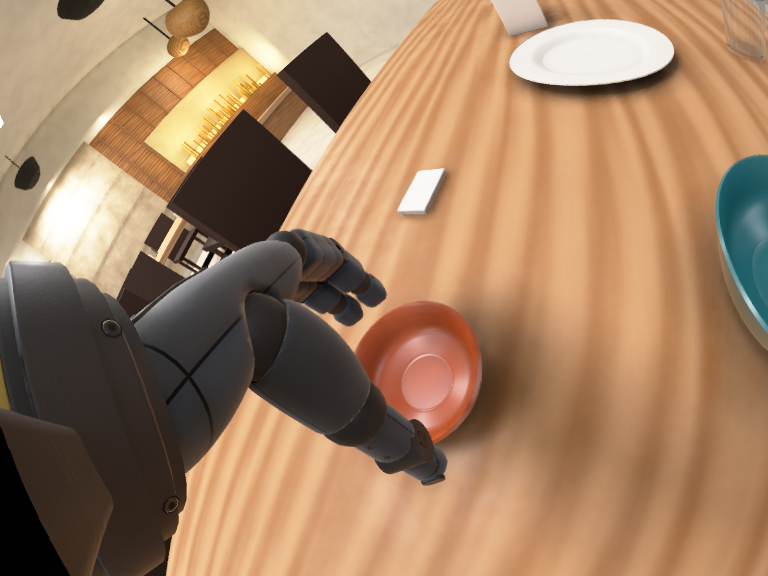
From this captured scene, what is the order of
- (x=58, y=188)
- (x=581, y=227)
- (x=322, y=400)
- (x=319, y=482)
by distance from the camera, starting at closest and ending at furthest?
(x=322, y=400) < (x=581, y=227) < (x=319, y=482) < (x=58, y=188)

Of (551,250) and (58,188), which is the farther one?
(58,188)

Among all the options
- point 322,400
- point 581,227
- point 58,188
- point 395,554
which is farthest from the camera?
point 58,188

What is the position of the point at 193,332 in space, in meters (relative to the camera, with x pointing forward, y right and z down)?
(0.050, -0.036, 0.008)

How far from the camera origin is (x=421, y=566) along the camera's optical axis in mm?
140

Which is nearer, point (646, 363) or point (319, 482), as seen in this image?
point (646, 363)

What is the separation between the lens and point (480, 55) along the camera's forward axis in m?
0.421

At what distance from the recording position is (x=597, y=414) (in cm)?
13.3

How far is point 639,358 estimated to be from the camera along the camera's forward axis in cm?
13.1

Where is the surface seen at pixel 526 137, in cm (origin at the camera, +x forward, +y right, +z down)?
(26.5, 14.7, -15.5)

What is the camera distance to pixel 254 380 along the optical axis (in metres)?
0.072

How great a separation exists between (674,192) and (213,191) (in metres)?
1.023

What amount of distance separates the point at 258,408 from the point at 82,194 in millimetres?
4856

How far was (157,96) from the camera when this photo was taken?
10.694 ft

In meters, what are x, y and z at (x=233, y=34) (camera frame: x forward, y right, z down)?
(3.907, -2.872, -4.838)

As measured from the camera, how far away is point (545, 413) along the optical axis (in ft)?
0.502

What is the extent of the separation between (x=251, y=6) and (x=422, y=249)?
6.170 m

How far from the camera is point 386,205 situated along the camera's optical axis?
34.8cm

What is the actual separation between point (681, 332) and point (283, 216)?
3.531 ft

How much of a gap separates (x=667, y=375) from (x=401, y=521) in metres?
0.192

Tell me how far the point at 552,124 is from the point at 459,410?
0.937ft

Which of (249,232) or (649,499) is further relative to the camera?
(249,232)

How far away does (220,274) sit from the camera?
0.068 meters
